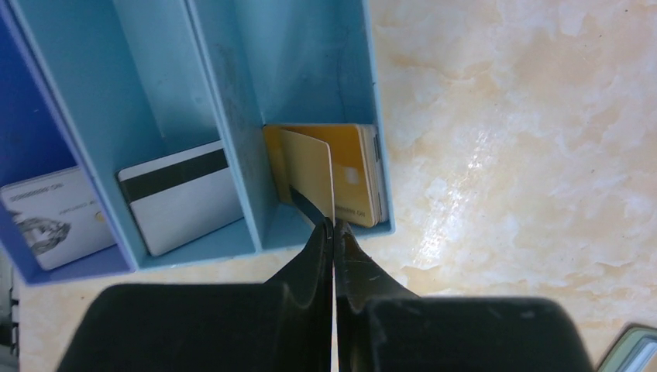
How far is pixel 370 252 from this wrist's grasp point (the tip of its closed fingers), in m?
0.122

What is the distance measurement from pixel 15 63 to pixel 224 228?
172 mm

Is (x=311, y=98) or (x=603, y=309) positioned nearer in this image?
(x=311, y=98)

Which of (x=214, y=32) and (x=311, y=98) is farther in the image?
(x=311, y=98)

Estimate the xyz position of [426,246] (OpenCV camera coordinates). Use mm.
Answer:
(72, 47, 260)

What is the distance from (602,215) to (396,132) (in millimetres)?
167

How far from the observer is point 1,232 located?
0.628 feet

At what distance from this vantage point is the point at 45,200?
0.203m

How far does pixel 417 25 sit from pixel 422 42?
0.010 m

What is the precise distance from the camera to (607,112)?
0.716ft

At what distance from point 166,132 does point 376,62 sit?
0.499 feet

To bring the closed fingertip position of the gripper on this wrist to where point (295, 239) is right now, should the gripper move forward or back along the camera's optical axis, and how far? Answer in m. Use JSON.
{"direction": "forward", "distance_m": 0.035}

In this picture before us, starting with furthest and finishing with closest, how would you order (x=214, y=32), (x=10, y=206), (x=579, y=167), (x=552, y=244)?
(x=552, y=244) → (x=579, y=167) → (x=10, y=206) → (x=214, y=32)

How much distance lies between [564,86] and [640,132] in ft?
0.211

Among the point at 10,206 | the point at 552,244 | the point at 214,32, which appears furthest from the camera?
the point at 552,244

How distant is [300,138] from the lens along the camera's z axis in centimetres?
18.8

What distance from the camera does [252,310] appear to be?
0.105ft

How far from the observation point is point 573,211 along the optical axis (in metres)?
0.244

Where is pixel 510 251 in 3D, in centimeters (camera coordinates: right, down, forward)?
(13.7, 5.1, 25.8)

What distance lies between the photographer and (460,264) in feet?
0.868

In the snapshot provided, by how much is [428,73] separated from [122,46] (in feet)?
0.638

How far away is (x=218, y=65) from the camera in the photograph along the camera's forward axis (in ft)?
0.514

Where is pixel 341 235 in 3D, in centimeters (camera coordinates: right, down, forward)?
(0.3, 1.8, 12.2)

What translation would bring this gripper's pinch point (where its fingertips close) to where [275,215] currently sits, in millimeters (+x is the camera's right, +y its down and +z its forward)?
(-37, 0, 63)

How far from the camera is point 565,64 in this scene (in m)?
0.209

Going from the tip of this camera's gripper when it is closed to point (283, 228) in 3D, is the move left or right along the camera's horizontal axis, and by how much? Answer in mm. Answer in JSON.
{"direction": "left", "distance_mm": 30}

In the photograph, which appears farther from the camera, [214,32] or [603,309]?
[603,309]
